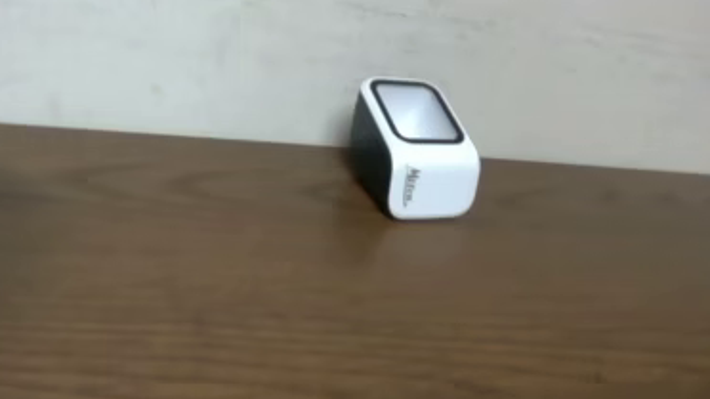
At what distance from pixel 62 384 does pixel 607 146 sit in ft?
2.114

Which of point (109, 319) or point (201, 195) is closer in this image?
point (109, 319)

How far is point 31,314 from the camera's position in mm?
348

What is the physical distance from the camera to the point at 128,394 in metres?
0.311

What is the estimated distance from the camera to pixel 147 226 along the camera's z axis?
1.491ft

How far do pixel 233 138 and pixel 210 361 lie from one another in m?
0.319

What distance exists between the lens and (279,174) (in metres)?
0.573

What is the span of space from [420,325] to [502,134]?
0.348m

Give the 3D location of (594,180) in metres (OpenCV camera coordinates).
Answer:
(0.273, -0.021, 0.718)

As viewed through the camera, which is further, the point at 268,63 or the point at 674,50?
the point at 674,50

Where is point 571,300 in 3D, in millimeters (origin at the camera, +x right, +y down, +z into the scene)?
(166, 78, 478)

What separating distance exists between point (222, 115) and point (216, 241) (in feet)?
0.632

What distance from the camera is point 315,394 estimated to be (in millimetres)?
338

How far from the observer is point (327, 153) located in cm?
63.4

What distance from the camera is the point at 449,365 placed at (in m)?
0.382

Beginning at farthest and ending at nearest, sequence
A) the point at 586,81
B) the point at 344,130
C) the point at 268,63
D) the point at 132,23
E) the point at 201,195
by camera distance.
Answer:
the point at 586,81 → the point at 344,130 → the point at 268,63 → the point at 132,23 → the point at 201,195

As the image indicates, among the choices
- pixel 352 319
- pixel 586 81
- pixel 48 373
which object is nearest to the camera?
pixel 48 373

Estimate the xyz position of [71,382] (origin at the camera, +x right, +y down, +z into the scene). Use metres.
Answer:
(-0.147, 0.095, 0.310)

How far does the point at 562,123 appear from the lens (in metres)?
0.711

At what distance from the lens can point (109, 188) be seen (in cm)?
49.2

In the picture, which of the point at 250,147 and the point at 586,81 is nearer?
the point at 250,147

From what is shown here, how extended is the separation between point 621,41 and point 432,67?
21.3 cm

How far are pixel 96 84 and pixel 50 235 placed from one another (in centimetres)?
19.5
